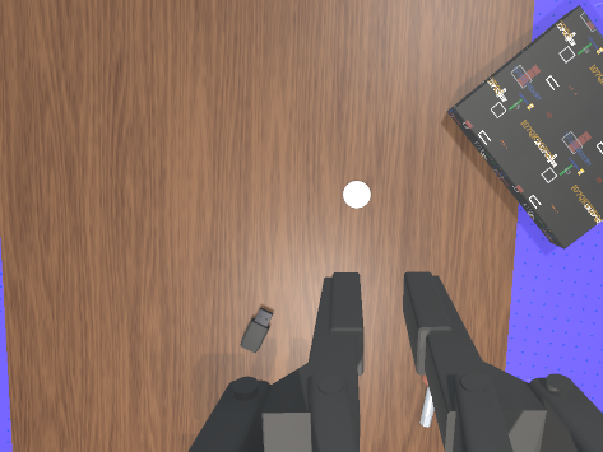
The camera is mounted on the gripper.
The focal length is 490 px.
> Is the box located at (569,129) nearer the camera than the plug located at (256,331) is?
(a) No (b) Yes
(b)
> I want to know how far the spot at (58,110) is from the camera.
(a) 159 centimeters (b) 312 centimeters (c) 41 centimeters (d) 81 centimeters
(c)
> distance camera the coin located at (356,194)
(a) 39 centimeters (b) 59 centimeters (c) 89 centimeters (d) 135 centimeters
(a)
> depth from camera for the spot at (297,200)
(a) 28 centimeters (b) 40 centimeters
(b)
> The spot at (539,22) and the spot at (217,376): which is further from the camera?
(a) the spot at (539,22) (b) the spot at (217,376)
(b)
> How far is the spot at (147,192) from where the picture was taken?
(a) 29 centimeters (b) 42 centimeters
(b)
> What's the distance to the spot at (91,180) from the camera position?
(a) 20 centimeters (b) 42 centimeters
(b)
